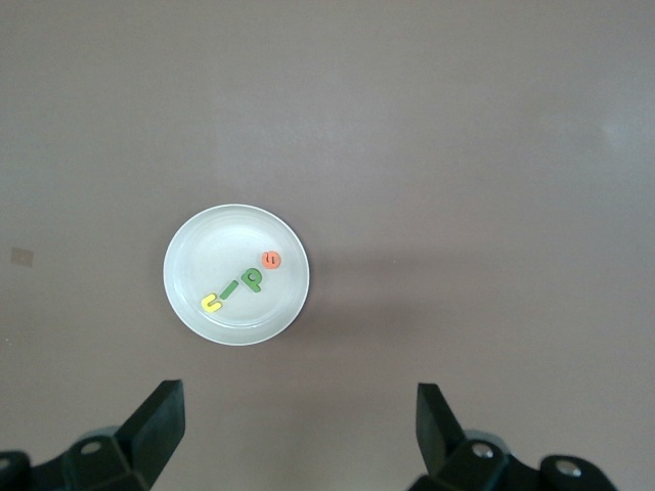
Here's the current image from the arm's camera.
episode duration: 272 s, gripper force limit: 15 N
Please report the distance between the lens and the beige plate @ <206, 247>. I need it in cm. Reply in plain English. Estimated at 55.3 centimetres.
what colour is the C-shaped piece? The C-shaped piece is yellow.
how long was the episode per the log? The episode lasted 272 s.
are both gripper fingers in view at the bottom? Yes, both are visible.
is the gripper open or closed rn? The gripper is open, with its fingers spread apart.
